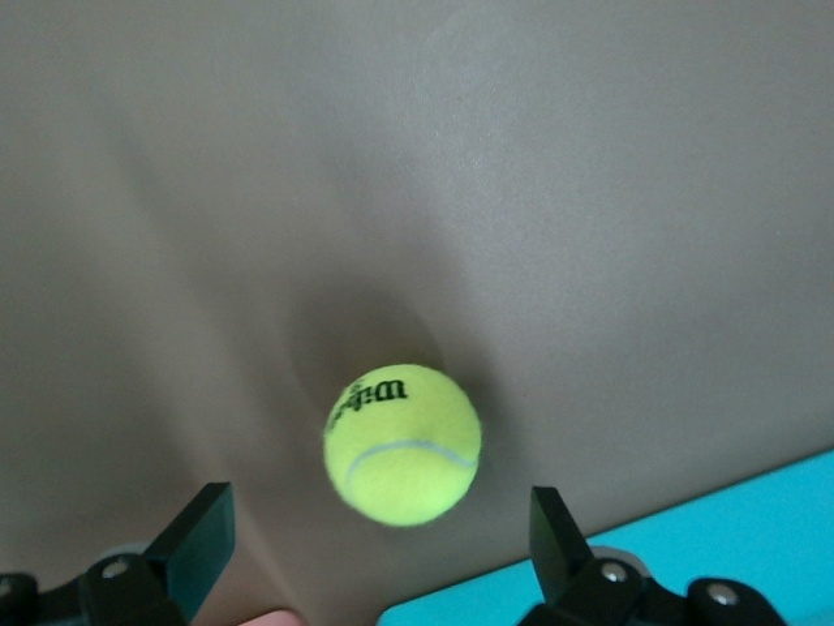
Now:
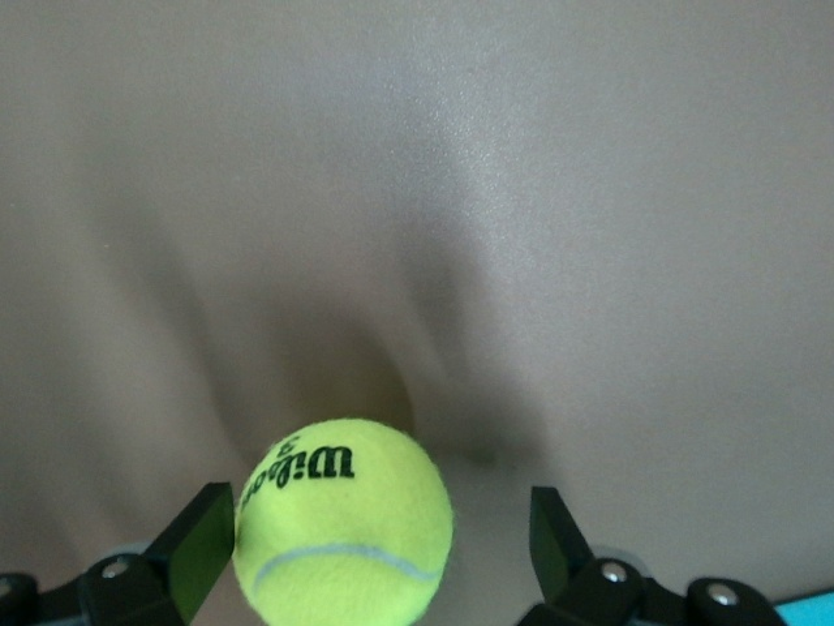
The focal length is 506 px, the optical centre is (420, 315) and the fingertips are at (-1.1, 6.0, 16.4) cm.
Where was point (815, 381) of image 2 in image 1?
[749, 304]
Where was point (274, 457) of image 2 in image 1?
[348, 394]
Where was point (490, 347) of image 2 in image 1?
[496, 304]
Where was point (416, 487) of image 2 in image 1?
[451, 403]
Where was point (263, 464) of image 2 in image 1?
[341, 400]
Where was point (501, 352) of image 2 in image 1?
[505, 307]
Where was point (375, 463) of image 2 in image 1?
[421, 388]
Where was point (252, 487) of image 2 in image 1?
[335, 415]
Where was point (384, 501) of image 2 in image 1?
[430, 412]
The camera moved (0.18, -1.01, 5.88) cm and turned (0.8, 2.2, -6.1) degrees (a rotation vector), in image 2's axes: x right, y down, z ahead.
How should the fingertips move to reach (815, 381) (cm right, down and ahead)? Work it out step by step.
In image 1: (749, 304)
Lens distortion: small
Without the rotation = (749, 304) rotated by (-0.8, -2.2, 6.1) degrees = (721, 344)
Shift in x = 721 - 815 = -94 px
Pixels from centre = 721 - 420 = 301 px
Depth = (focal length × move right - pixels from centre × move ahead) / shift = (506 × 0.18 - 301 × 5.88) / (-94) = (91.08 - 1769.88) / (-94) = -1678.8 / (-94) = 17.9 cm
Right of the camera ≈ 14.2 cm
Down from the camera ≈ 2.4 cm
From the fingertips = (right, down, depth) - fingertips = (14.2, 2.4, 17.9) - (-1.1, 6.0, 16.4) = (15.3, -3.6, 1.5) cm
If I closed now, would that point be between the fingertips? no
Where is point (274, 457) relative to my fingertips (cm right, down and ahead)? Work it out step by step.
In image 1: (348, 394)
Lens distortion: small
Without the rotation = (348, 394) rotated by (-0.8, -2.2, 6.1) degrees = (319, 393)
Shift in y = 393 - 457 = -64 px
Pixels from centre = 393 - 315 = 78 px
Depth = (focal length × move down - pixels from centre × move ahead) / shift = (506 × (-1.01) - 78 × 5.88) / (-64) = (-511.06 - 458.64) / (-64) = -969.7 / (-64) = 15.2 cm
Right of the camera = (x - centre x) × depth / focal length = (274 - 420) × 15.2 / 506 = -4.4 cm
Down from the camera = (y - centre y) × depth / focal length = (457 - 315) × 15.2 / 506 = 4.3 cm
From the fingertips = (right, down, depth) - fingertips = (-4.4, 4.3, 15.2) - (-1.1, 6.0, 16.4) = (-3.3, -1.7, -1.2) cm
If I closed now, would that point be between the fingertips? no
